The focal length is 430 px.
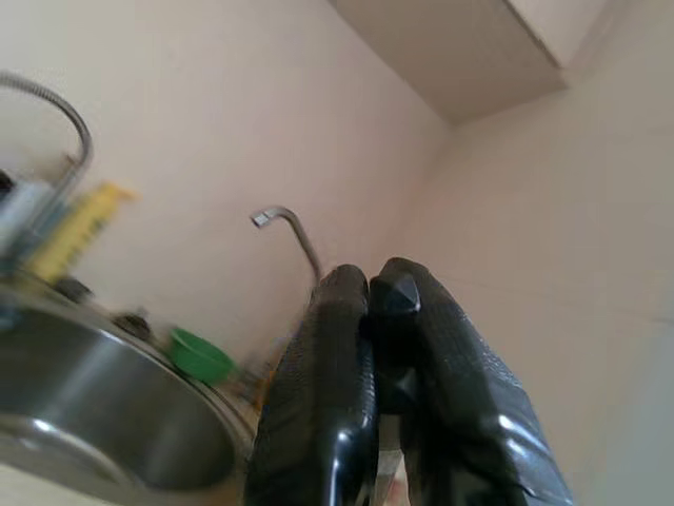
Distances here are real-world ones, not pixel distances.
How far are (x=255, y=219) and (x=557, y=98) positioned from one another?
0.611 meters

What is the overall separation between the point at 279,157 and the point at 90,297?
444mm

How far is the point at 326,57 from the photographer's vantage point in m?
0.930

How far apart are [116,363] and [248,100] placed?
0.546 metres

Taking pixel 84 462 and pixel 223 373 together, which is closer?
pixel 84 462

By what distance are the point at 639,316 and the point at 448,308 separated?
19.11 inches

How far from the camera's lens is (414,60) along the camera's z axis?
924 millimetres

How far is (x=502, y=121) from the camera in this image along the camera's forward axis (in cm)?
89.6

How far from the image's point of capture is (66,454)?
0.553m

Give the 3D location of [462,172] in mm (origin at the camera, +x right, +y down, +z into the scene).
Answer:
(262, -155, 891)

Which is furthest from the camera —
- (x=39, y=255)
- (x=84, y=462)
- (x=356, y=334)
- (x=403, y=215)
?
(x=403, y=215)

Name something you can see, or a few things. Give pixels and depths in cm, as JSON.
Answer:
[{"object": "steel basin", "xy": [94, 406], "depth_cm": 59.4}, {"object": "green bowl", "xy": [201, 357], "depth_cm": 72.7}]

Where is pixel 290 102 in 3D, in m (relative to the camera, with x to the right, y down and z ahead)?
(-0.099, -0.303, 0.900)

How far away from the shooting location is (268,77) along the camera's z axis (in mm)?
880

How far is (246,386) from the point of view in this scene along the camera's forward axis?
0.786 metres

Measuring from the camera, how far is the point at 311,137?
0.920 meters

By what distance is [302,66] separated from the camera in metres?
0.908

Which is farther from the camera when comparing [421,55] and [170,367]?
[421,55]
